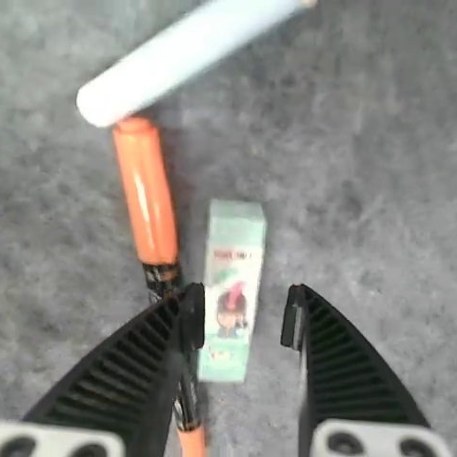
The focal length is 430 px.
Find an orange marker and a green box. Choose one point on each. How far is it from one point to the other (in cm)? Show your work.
Orange marker: at (145, 201), depth ≈ 12.6 cm
Green box: at (235, 251), depth ≈ 12.8 cm
Gap in the image plane ≈ 3.0 cm
Depth gap = 12.8 − 12.6 = 0.2 cm
Total distance = √(gap in the image plane² + depth gap²) = √(3.0² + 0.2²) = 3.0 cm
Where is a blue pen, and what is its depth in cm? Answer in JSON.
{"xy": [186, 51], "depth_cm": 11.3}
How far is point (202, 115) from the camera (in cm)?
12.6
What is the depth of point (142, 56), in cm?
11.4
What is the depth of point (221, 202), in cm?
13.6
